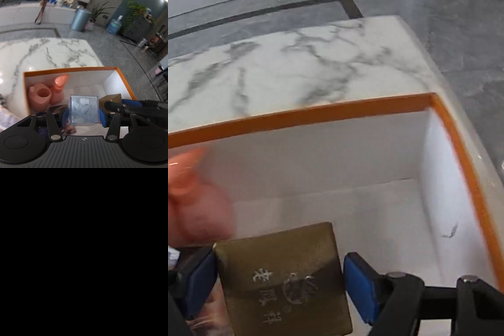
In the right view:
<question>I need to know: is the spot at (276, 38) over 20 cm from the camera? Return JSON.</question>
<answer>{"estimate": true}</answer>
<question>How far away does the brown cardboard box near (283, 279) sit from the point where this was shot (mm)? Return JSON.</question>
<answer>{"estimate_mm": 123}</answer>
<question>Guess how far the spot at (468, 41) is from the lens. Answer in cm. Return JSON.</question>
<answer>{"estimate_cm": 113.5}</answer>
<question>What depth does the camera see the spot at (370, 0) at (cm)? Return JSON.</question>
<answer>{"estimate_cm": 134.9}</answer>
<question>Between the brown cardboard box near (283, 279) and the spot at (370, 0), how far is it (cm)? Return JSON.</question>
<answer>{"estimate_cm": 146.7}</answer>
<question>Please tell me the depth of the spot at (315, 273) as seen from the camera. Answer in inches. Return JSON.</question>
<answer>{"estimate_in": 4.9}</answer>
